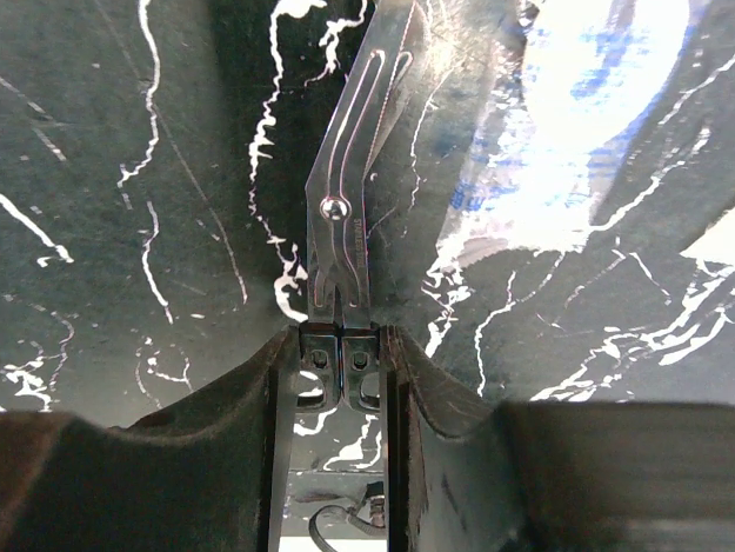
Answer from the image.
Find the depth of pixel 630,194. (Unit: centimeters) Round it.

In camera coordinates, pixel 630,194 has a depth of 14 centimeters.

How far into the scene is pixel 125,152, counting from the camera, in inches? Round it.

The camera is separated from pixel 125,152 by 5 inches.

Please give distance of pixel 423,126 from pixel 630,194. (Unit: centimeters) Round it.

The actual distance between pixel 423,126 and pixel 630,194 is close to 7 centimeters.

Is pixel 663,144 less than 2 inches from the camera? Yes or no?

no

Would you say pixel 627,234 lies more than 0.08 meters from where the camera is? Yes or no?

yes

